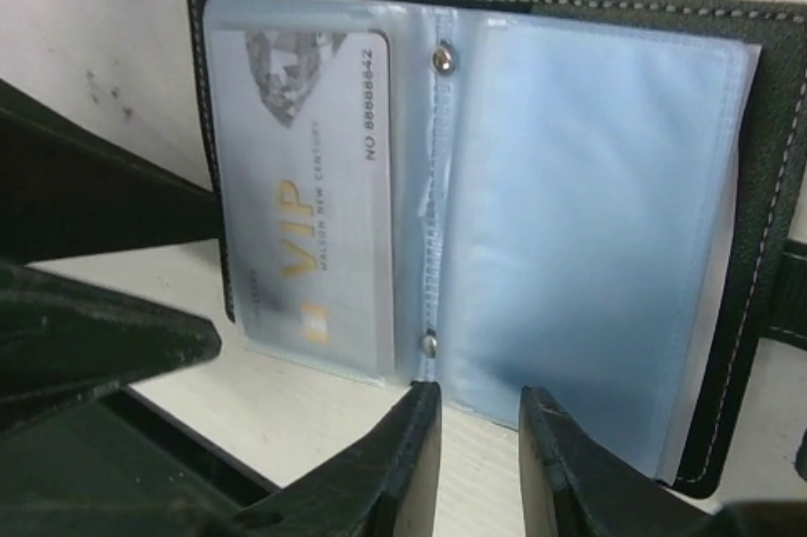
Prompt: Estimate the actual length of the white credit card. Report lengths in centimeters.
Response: 9.0 centimeters

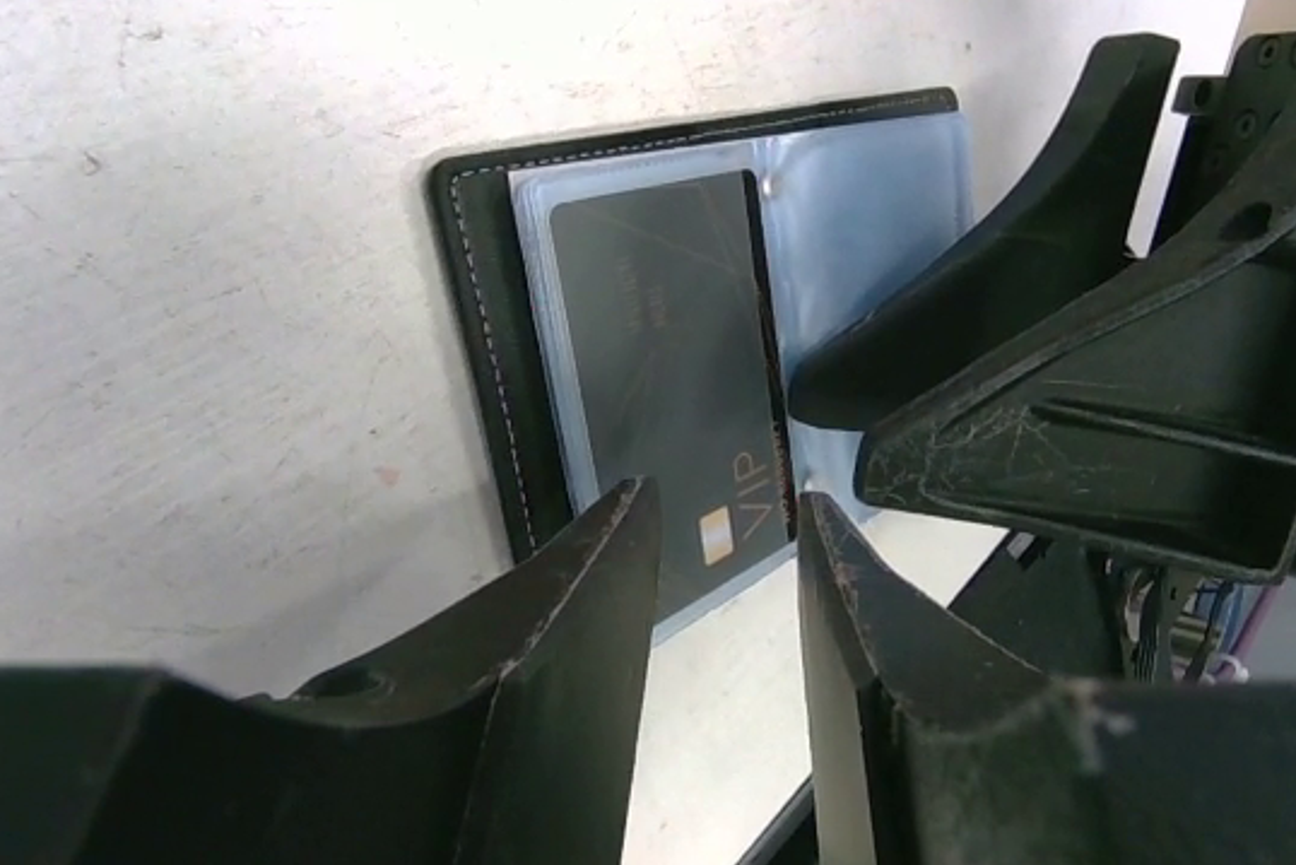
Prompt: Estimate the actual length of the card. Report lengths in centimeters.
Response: 8.5 centimeters

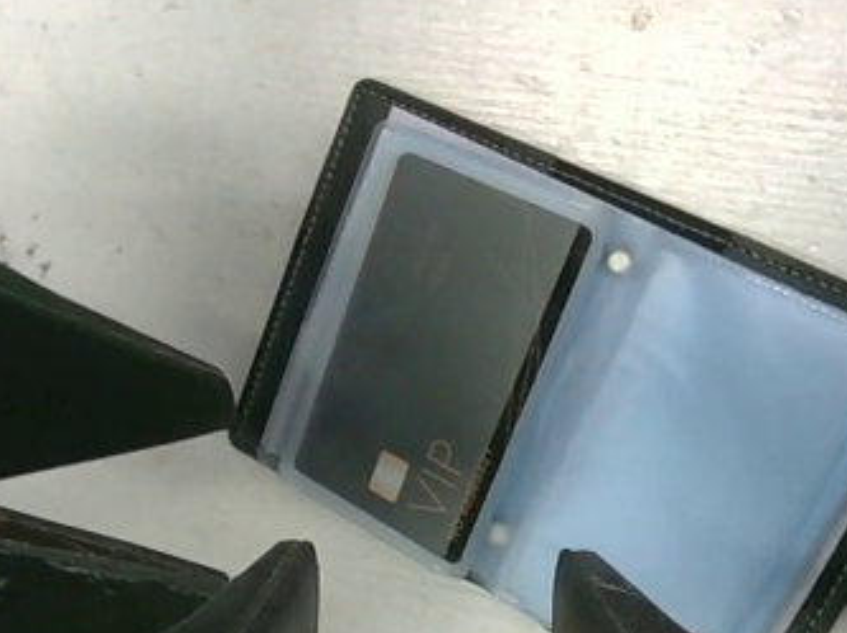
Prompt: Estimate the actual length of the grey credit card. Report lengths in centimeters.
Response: 8.5 centimeters

